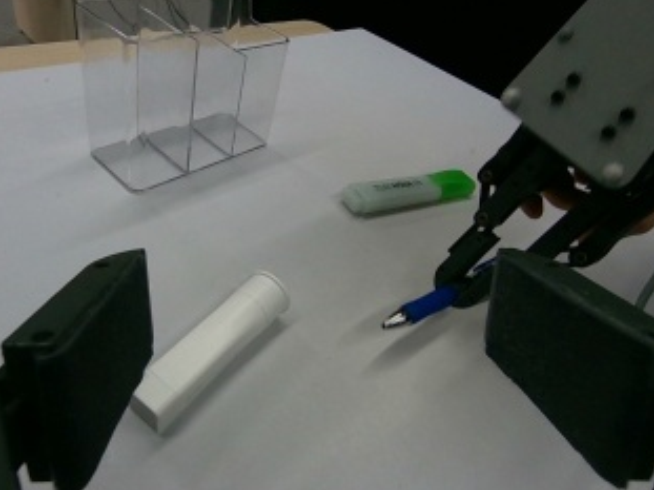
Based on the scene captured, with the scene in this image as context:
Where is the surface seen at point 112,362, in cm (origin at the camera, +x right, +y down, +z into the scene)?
(-3.7, 2.0, 7.5)

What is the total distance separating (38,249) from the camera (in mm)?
236

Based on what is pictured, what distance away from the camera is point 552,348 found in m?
0.079

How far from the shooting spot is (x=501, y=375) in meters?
0.261

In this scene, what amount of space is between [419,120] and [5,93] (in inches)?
14.82

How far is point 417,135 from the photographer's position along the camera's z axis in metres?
0.454

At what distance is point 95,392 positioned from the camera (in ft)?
0.225

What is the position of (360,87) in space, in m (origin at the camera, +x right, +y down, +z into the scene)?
(0.036, -0.175, 0.511)

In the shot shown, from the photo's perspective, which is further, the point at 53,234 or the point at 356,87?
the point at 356,87

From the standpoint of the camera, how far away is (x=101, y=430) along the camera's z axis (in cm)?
7.1

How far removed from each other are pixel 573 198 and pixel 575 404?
197 mm

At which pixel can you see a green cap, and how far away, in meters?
(451, 186), 0.371 meters

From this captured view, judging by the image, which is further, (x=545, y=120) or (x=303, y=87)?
(x=303, y=87)

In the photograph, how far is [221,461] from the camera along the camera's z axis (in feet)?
0.608

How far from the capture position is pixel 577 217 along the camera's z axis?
22.5cm

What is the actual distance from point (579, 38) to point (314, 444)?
7.84 inches

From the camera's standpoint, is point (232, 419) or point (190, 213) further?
point (190, 213)

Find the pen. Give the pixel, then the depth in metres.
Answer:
[421,305], 0.246 metres

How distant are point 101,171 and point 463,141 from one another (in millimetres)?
339

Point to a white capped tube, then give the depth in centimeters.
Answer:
[213, 345], 20.1 centimeters
